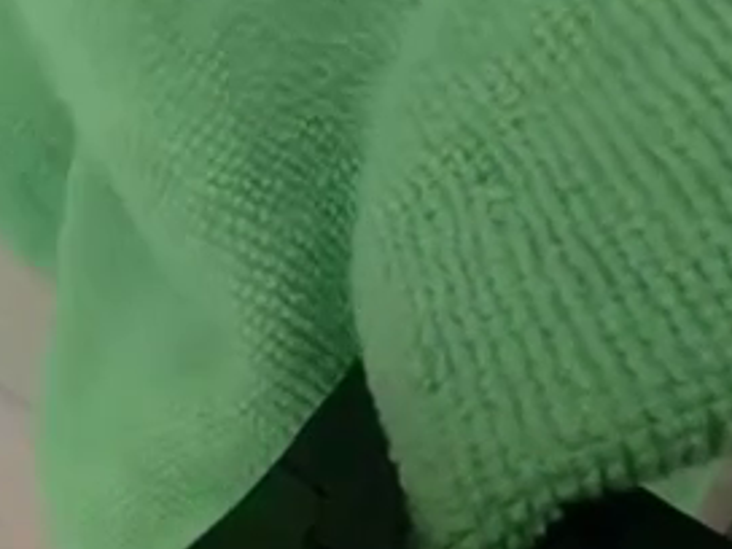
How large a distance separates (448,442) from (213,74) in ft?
0.19

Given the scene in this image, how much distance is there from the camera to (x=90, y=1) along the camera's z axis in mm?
116

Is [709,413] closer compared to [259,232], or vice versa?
[709,413]

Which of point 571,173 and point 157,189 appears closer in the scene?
point 571,173

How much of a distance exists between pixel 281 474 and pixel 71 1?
8.0 centimetres

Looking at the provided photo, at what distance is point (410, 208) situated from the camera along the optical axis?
0.285ft

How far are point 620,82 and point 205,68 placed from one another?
0.175ft

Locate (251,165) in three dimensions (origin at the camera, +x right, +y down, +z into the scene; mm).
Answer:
(-14, -14, 107)

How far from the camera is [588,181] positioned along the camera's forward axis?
8.1cm

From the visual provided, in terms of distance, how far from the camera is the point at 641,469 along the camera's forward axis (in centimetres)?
7.5

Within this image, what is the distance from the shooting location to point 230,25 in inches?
4.31

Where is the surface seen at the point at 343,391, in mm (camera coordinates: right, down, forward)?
(-3, 12, 92)

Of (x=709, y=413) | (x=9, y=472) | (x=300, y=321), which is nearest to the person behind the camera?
(x=709, y=413)

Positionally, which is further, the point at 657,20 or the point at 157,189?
the point at 157,189

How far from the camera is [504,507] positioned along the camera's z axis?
70mm

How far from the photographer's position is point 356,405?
0.285 feet

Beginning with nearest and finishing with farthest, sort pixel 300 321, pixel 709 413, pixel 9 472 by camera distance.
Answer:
pixel 709 413 < pixel 300 321 < pixel 9 472

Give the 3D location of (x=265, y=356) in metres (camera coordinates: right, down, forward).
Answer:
(-0.013, 0.010, 0.107)

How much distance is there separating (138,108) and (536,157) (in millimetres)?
56

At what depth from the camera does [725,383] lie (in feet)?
0.24

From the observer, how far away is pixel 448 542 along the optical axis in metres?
0.07

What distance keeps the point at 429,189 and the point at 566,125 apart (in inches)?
0.57
